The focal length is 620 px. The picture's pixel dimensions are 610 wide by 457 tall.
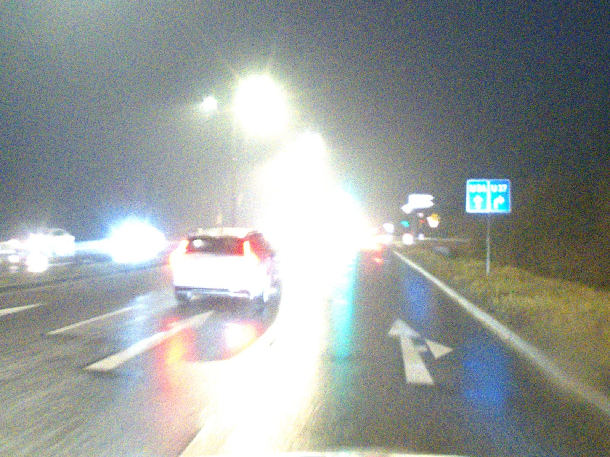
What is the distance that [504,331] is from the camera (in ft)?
32.2

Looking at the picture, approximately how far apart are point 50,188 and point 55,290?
4902 centimetres

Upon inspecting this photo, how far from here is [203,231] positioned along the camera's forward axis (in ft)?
39.0

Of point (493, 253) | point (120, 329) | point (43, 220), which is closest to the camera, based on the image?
point (120, 329)

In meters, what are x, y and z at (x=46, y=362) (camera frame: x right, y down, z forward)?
(-2.85, 1.41, 6.81)

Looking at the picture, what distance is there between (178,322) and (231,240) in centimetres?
202

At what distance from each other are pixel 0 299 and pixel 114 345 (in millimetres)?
5400

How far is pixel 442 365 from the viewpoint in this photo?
732cm

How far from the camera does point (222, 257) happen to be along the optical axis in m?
11.0

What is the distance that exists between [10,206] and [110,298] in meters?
46.3

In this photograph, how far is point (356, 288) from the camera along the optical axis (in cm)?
1687

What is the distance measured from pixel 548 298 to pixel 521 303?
1.62 m

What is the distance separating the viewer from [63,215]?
62026 millimetres

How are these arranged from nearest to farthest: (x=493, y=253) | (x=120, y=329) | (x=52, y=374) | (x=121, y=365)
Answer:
1. (x=52, y=374)
2. (x=121, y=365)
3. (x=120, y=329)
4. (x=493, y=253)

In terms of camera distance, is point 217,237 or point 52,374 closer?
point 52,374

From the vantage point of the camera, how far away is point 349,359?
24.8 feet

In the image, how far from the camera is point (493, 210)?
59.0 feet

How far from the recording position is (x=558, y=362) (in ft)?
23.5

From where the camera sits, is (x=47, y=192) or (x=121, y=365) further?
(x=47, y=192)

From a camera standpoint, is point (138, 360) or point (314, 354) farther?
point (314, 354)

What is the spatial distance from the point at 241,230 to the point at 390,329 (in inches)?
163

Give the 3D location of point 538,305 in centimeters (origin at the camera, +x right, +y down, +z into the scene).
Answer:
(412, 130, 1083)

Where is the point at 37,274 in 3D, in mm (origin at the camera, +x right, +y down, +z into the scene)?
(-7024, 1159, 16221)
